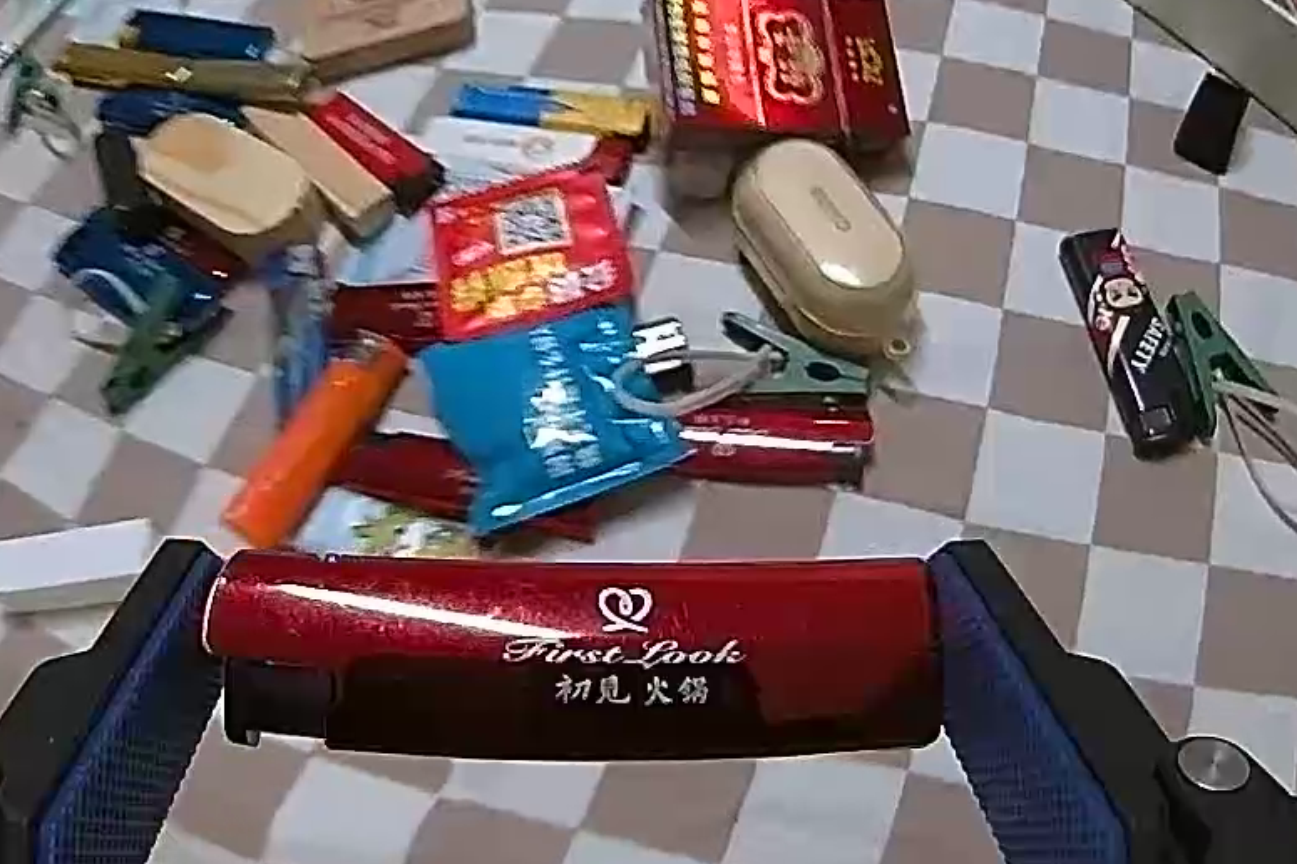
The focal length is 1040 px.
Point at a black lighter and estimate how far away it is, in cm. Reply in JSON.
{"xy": [1122, 318], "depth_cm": 30.0}
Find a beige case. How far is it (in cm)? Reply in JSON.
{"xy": [815, 236], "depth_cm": 30.7}
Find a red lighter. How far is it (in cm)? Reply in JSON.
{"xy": [350, 652], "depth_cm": 10.3}
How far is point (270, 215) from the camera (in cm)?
36.0
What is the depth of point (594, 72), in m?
0.41
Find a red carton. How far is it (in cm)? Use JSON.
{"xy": [750, 62], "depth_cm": 34.1}
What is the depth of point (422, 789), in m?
0.26
